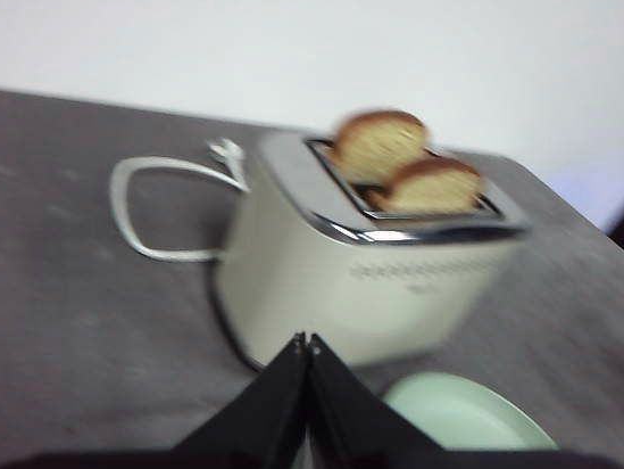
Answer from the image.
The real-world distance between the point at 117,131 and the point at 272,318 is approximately 43.7 cm.
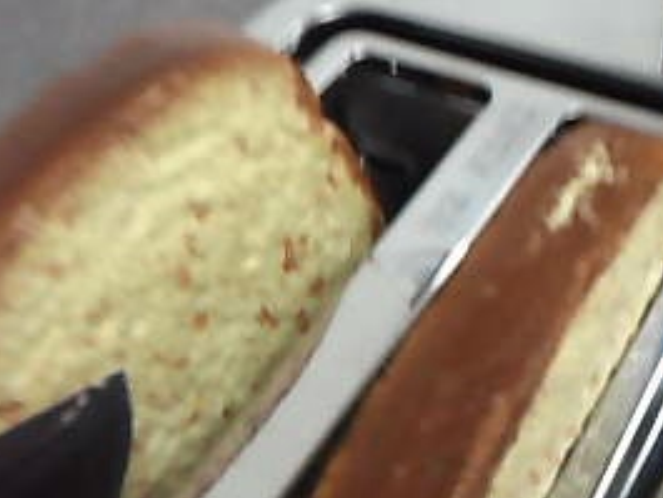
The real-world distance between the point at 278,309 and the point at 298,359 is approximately 1.7 cm.
